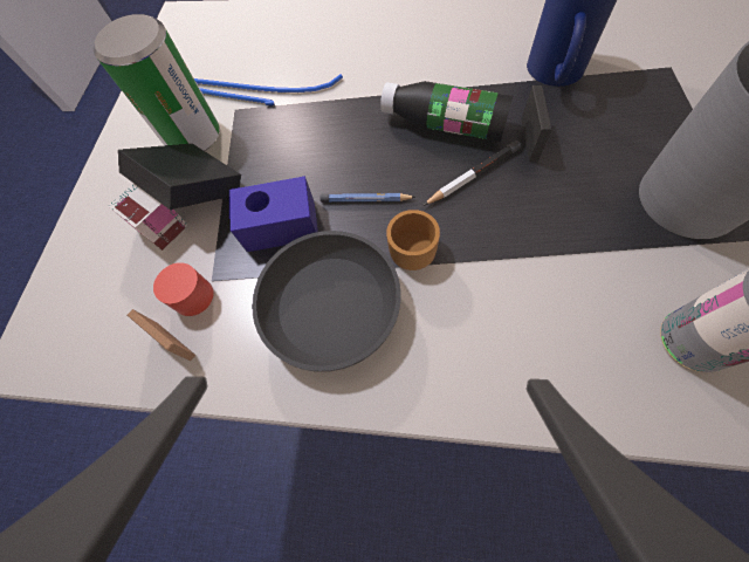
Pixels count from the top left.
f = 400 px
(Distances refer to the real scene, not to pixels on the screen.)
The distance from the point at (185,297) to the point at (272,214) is 0.104 m.
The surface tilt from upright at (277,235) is 0°.
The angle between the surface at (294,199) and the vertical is 90°.
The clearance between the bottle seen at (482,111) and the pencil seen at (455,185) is 0.007 m.
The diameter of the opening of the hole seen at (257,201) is 0.023 m.
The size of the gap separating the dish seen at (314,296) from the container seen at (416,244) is 0.007 m.
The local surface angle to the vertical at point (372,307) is 90°.
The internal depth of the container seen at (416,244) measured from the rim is 0.030 m.
